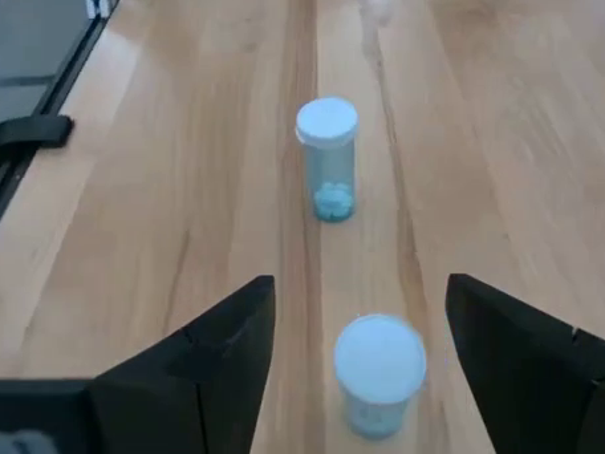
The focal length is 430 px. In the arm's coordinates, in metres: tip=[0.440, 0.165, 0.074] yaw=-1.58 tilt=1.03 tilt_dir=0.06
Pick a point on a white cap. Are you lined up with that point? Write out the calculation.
White cap: pixel (327, 116)
Going straight down, the gripper lands at: (363, 327)
Error right in the picture ~ -0.010 m
Error up in the picture ~ 0.094 m
Picture right, in the arm's axes = (cos(yaw), sin(yaw)) = (cos(-1.58), sin(-1.58)) = (-0.009, -1.000)
Picture up, in the arm's axes = (-sin(yaw), cos(yaw)) = (1.000, -0.009)
Move = error right * picture right + error up * picture up = -0.010 * (-0.009, -1.000) + 0.094 * (1.000, -0.009) = (0.094, 0.009) m
New position = tip + move = (0.440, 0.165) + (0.094, 0.009) = (0.534, 0.174) m
Length of the move = sqrt(0.094**2 + 0.009**2) = 0.094 m
Lined up (within 0.02 m)? 0.094 >= 0.02, so no
